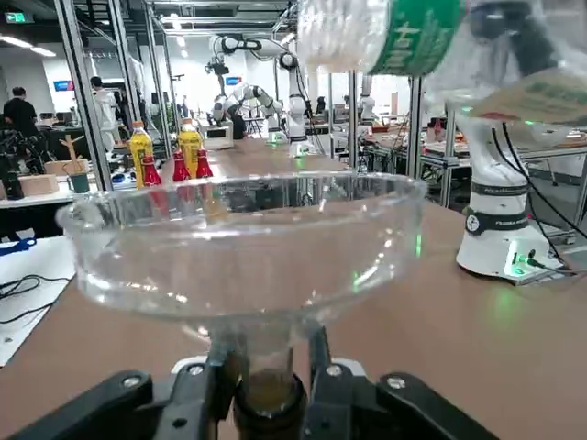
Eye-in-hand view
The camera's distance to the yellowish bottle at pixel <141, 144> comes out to 41 inches.
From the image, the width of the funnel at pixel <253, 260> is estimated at 4 inches.
